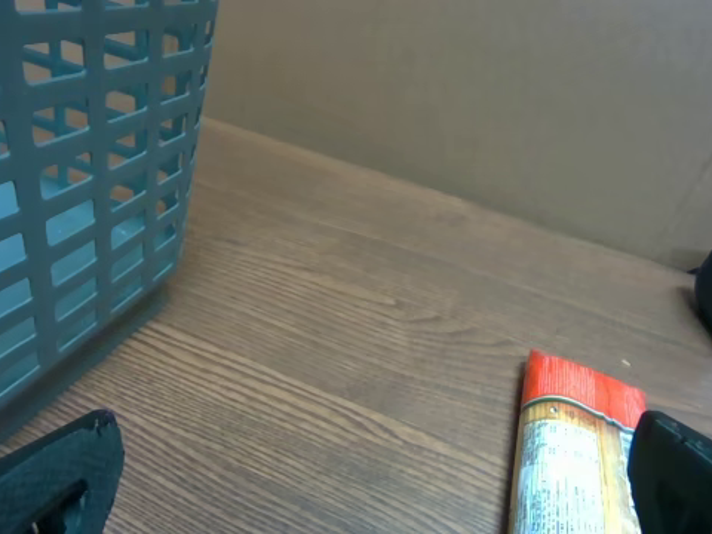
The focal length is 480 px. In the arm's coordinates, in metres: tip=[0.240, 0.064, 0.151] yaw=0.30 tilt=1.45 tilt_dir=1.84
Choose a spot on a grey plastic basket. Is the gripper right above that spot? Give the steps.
Grey plastic basket: pixel (48, 88)
Going straight down, the gripper lands: below the image
Error right in the image ≈ -0.120 m
Error up in the image ≈ 0.117 m
Image right, in the arm's axes = (cos(yaw), sin(yaw)) = (cos(0.30), sin(0.30)) = (0.955, 0.296)
Image up, in the arm's axes = (-sin(yaw), cos(yaw)) = (-0.296, 0.955)
Move = error right × image right + error up × image up = -0.120 × (0.955, 0.296) + 0.117 × (-0.296, 0.955) = (-0.149, 0.076) m
Target = tip + move = (0.240, 0.064) + (-0.149, 0.076) = (0.091, 0.140) m
Length of the move = √((-0.149)² + 0.076²) = 0.167 m
Lined up (within 0.02 m)? 0.167 ≥ 0.02, so no
